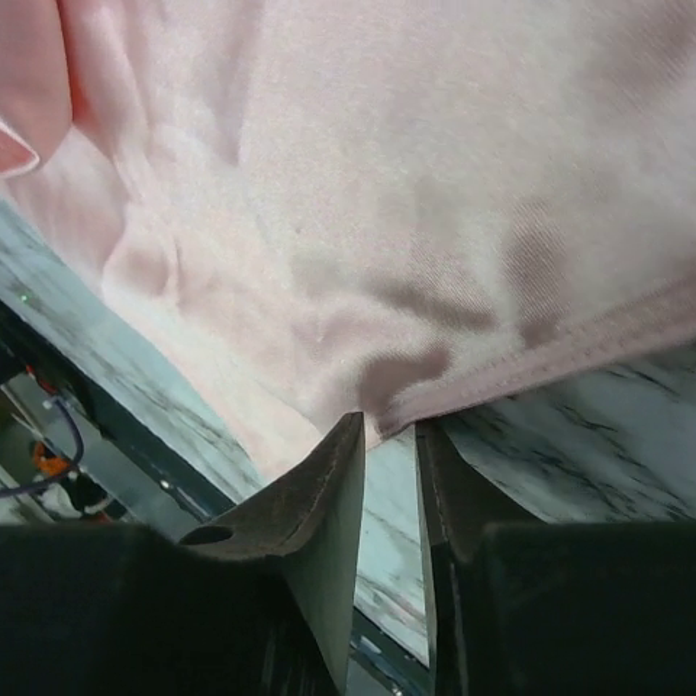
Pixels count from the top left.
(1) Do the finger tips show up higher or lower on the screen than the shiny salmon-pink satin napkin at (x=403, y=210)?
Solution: The finger tips are lower in the frame.
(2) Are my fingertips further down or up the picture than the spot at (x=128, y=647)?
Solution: The fingertips are further up in the picture.
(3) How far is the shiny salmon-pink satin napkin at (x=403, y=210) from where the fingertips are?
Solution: The shiny salmon-pink satin napkin at (x=403, y=210) is 63 millimeters away.
